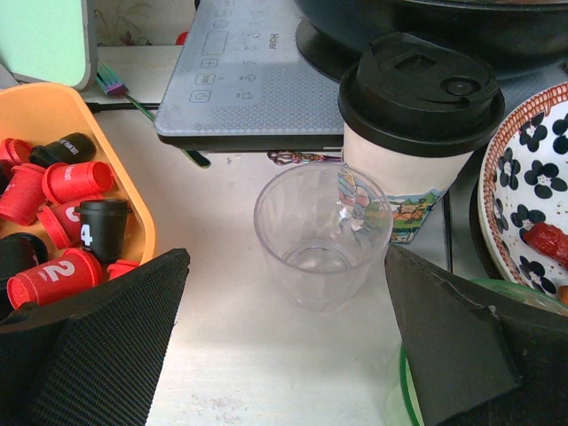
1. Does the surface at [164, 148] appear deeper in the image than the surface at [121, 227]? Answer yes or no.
Yes
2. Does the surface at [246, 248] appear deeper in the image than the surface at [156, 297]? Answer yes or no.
Yes
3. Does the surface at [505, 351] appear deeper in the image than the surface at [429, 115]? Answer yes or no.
No
